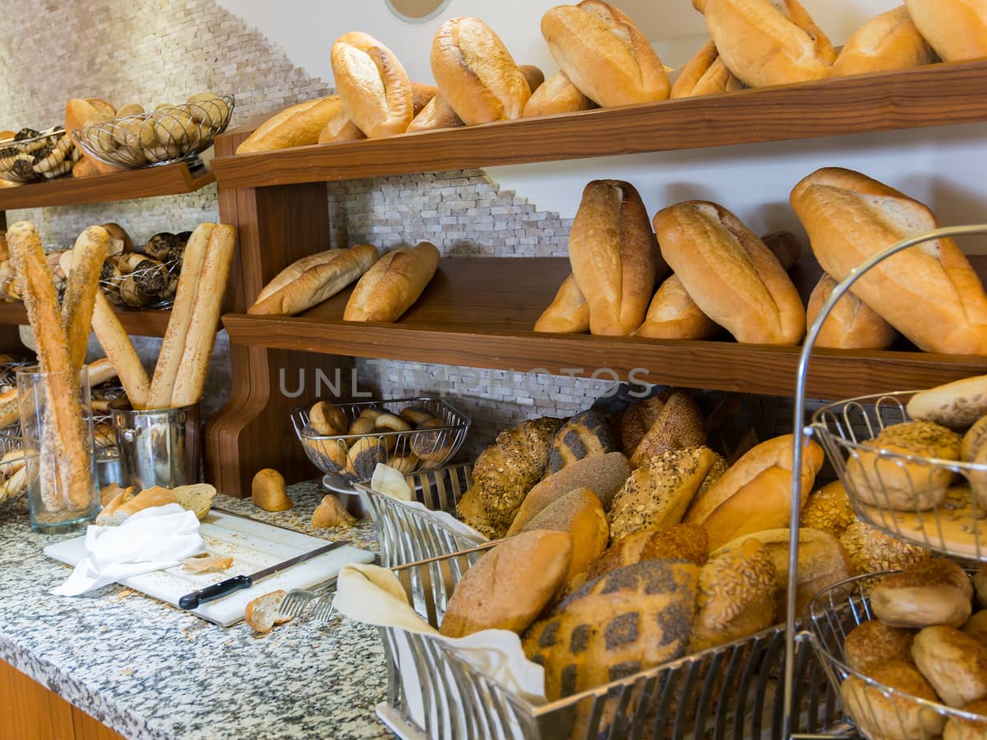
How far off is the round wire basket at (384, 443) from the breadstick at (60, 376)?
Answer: The real-world distance between the breadstick at (60, 376) and the round wire basket at (384, 443) is approximately 0.59 m.
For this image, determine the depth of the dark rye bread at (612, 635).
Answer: Looking through the camera, the dark rye bread at (612, 635) is about 1.29 m away.
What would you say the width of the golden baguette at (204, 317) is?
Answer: From the image, the width of the golden baguette at (204, 317) is estimated at 0.05 m.
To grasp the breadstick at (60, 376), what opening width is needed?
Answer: The breadstick at (60, 376) measures 0.05 m across.
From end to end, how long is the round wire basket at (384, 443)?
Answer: Taking its longest dimension, the round wire basket at (384, 443) measures about 0.29 m.
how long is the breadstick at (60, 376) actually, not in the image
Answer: From one end to the other, the breadstick at (60, 376) is roughly 0.52 m.
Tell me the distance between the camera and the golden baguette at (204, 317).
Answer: The camera sees the golden baguette at (204, 317) at a depth of 2.35 m.
